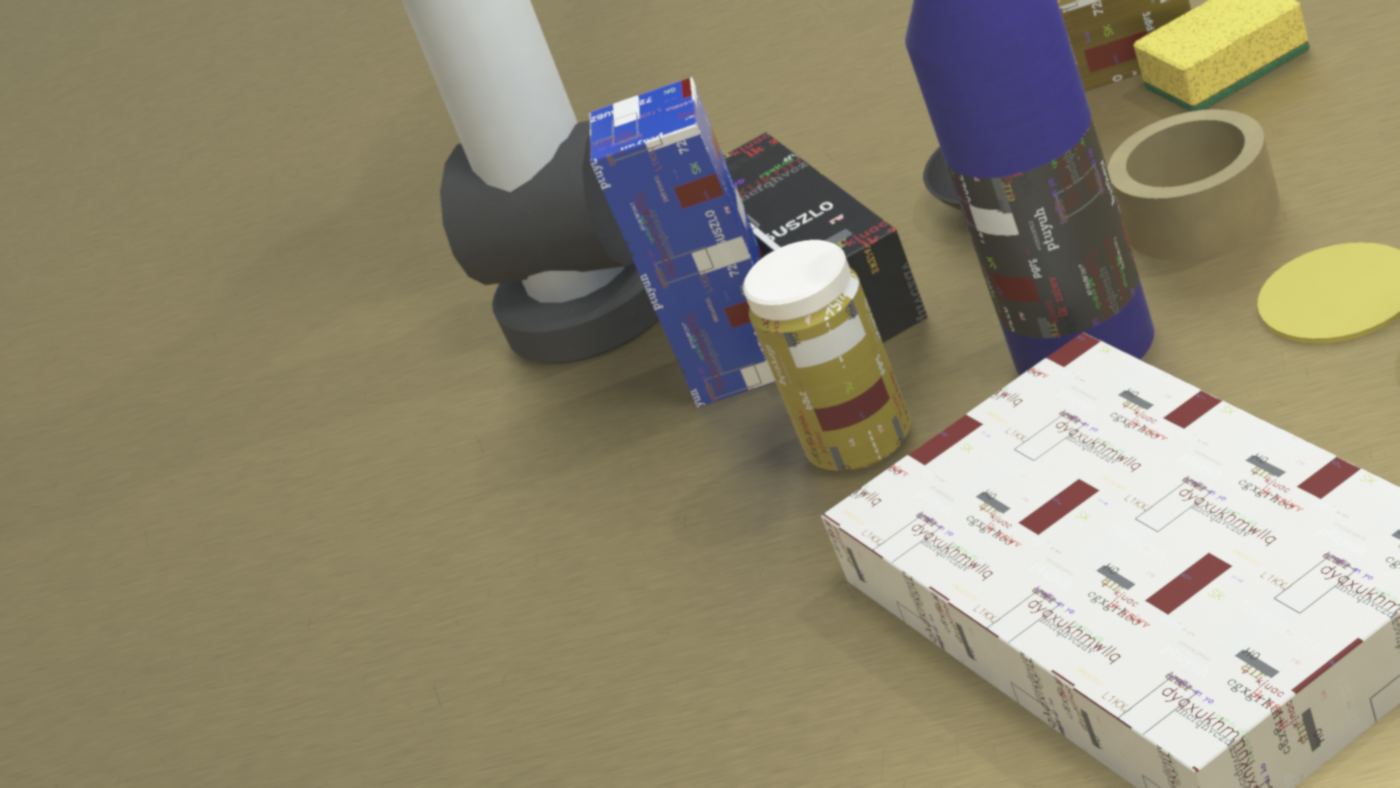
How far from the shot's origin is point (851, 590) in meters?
1.334

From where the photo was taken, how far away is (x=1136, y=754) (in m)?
1.112

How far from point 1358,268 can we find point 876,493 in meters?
0.335

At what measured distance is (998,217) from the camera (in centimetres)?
135.1

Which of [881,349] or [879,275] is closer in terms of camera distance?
[881,349]

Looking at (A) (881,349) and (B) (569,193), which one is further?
(B) (569,193)

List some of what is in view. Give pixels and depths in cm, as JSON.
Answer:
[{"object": "coaster", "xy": [1333, 294], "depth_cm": 139.2}, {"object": "jar", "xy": [826, 356], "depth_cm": 137.0}]

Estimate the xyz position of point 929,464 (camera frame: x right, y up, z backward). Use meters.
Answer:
(0.128, -0.039, -1.316)

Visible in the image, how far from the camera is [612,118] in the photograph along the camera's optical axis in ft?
4.832

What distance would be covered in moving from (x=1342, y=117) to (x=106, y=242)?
109.0 cm

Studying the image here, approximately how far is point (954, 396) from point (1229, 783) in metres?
0.421

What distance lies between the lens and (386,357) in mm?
1739

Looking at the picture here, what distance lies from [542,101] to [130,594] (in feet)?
1.431

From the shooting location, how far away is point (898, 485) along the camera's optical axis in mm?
1310

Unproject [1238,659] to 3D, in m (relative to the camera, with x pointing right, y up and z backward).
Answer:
(0.254, -0.125, -1.110)

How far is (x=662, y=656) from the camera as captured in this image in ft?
4.413

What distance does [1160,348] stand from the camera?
1.416m

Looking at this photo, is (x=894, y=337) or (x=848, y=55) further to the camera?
(x=848, y=55)
